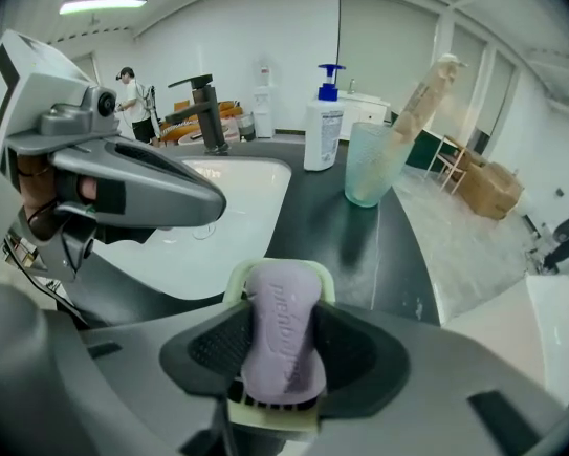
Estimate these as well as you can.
Guess how far point (260, 89) is from the lens. I need it in m. Tell me briefly.

Roughly 1.90 m from the viewpoint.

Give the depth of point (161, 100) relative to the camera. I need it in m. Tell me briefly.

Close to 2.31 m.

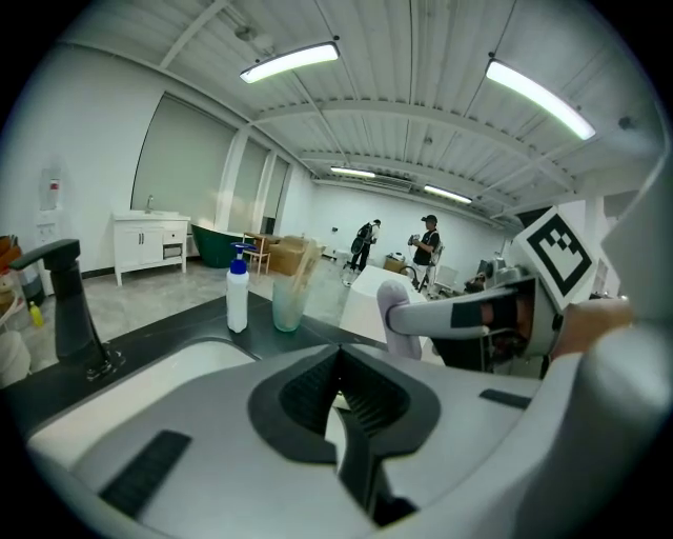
Guess how far point (378, 164) is from the lens. I need it in m. Tell me briefly.

Roughly 3.01 m from the viewpoint.

Give the depth of point (371, 154) relative to the camera. I need it in m. Tell me briefly.

Close to 2.97 m.

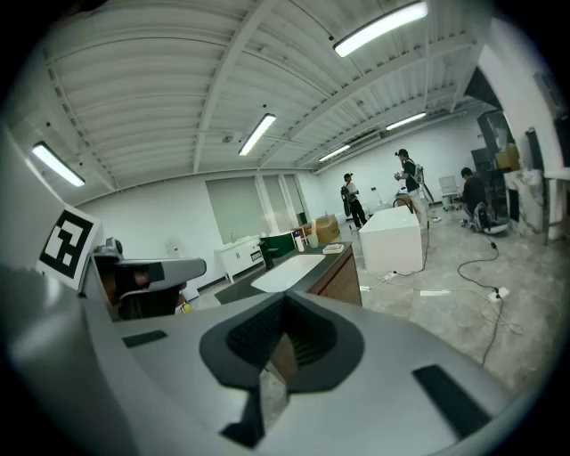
Guess how far point (173, 255) is from the lens. I need it in m. Tell me briefly.

Roughly 2.21 m from the viewpoint.

Give the depth of point (231, 177) relative to the camera. I need it in m. Tell me briefly.

Close to 3.36 m.

